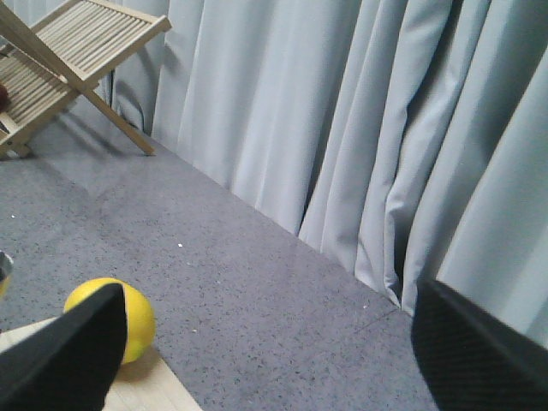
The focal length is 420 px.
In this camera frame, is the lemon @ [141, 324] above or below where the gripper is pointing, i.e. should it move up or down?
Down, as the camera sees it.

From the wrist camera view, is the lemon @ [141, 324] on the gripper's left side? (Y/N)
Y.

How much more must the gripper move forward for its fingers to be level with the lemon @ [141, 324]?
Close to 18.7 centimeters.

